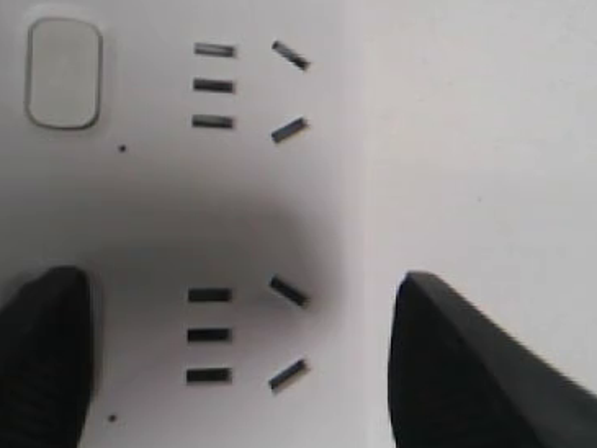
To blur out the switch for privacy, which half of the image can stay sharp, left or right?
right
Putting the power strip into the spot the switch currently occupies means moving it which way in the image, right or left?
left
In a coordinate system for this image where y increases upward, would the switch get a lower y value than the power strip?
no
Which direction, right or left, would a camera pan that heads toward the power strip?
left
